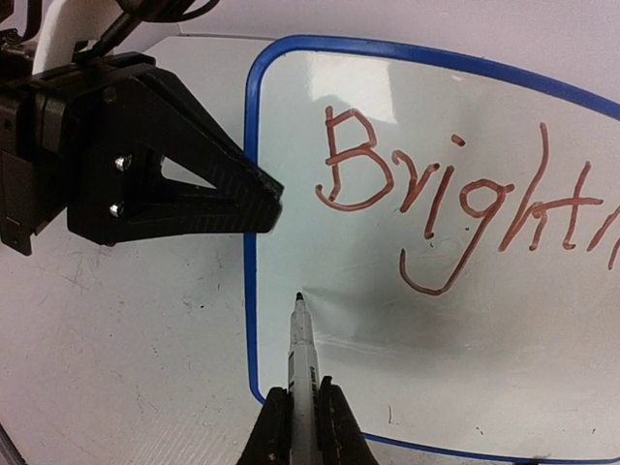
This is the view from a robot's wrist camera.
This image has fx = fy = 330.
the spot at <545, 179> or the spot at <154, 445> nearer to camera The spot at <545, 179>
Can you tell how far the spot at <409, 285> is from the camera in cm? Spell it out. Thirteen centimetres
camera to the spot at <111, 127> distance pls
I need it in cm. Spell it out. Ten centimetres
Quick check: how far is the spot at <154, 445> from the spot at <408, 188> in cm? Spell it out. Twenty-five centimetres
What is the direct line distance between the spot at <409, 285> and the spot at <545, 179> in cm? Spell it out. Seven centimetres
Compute the depth of the spot at <371, 269> in camera coordinates. I need it in cm. Spell it out. Thirteen centimetres
Give me the depth of the spot at <408, 188>. I need it in cm. Spell it out. Eleven centimetres
